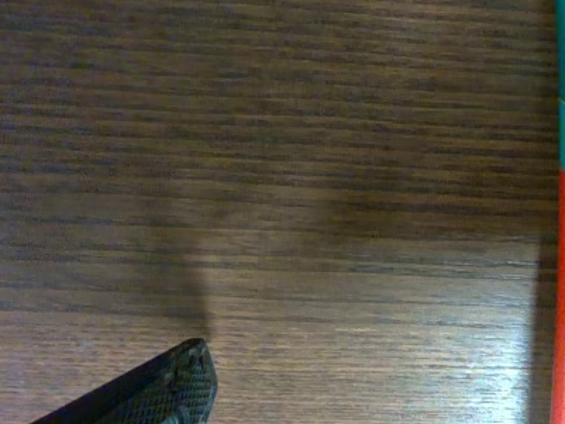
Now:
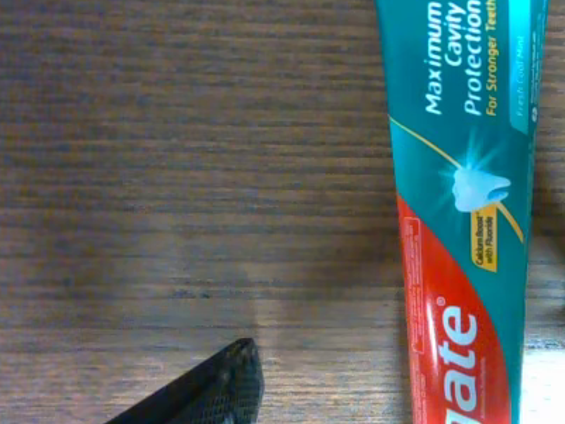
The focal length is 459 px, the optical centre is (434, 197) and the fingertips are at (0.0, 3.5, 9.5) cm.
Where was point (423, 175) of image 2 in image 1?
out of view
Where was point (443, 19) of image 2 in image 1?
out of view
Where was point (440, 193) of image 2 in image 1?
out of view
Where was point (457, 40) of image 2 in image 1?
out of view
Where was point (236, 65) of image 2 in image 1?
[404, 45]
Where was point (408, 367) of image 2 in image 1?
[555, 344]
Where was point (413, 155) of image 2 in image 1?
out of view
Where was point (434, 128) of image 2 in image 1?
out of view
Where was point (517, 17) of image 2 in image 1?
out of view
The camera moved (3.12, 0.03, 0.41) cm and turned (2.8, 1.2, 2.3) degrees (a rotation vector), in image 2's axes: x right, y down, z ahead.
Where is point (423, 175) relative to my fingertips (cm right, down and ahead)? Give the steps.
Match in image 1: out of view, so can't triangulate
Estimated depth ≈ 8.2 cm
Right of the camera = (x - centre x) * depth / focal length = (423 - 434) * 8.2 / 459 = -0.2 cm
Down from the camera = (y - centre y) * depth / focal length = (175 - 197) * 8.2 / 459 = -0.4 cm
Offset = (right, down, depth) - fingertips = (-0.2, -0.4, 8.2) - (0.0, 3.5, 9.5) = (-0.2, -3.9, -1.3) cm
Is that point where the fingertips would close? no
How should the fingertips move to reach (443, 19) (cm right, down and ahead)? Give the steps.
Match in image 1: out of view, so can't triangulate
Estimated depth ≈ 8.1 cm
Right of the camera = (x - centre x) * depth / focal length = (443 - 434) * 8.1 / 459 = 0.2 cm
Down from the camera = (y - centre y) * depth / focal length = (19 - 197) * 8.1 / 459 = -3.1 cm
Offset = (right, down, depth) - fingertips = (0.2, -3.1, 8.1) - (0.0, 3.5, 9.5) = (0.2, -6.6, -1.4) cm
Is that point where the fingertips would close? no
